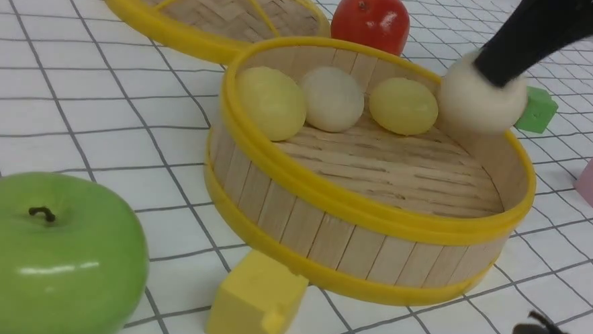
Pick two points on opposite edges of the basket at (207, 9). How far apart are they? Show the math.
Real size ≈ 20.3 cm
Opposite edges: (117, 15), (324, 15)
Size in the image = 324 - 117 = 207 px
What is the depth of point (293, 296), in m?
0.29
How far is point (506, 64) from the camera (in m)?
0.38
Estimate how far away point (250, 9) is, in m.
0.56
